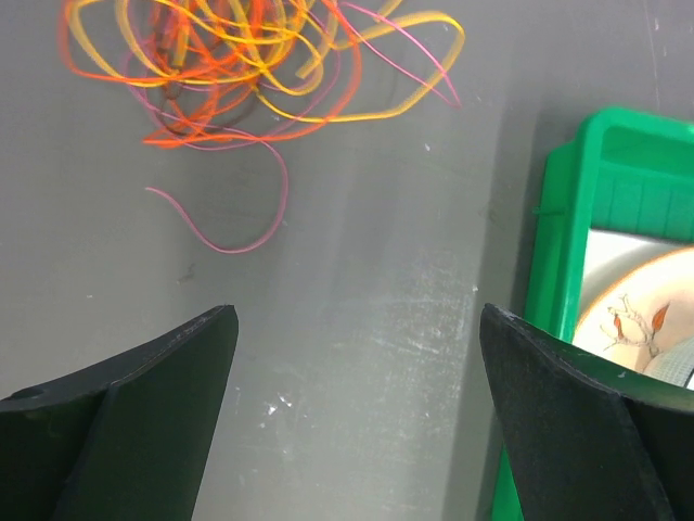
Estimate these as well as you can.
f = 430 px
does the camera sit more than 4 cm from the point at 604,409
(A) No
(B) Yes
(B) Yes
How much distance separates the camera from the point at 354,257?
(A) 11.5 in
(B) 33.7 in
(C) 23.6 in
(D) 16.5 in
(A) 11.5 in
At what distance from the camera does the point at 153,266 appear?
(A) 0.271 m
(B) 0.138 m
(A) 0.271 m
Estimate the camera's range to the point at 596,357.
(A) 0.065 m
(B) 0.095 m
(B) 0.095 m
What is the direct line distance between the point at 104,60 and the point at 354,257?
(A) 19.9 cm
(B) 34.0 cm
(A) 19.9 cm
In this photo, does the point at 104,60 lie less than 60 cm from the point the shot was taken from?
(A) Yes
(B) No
(A) Yes
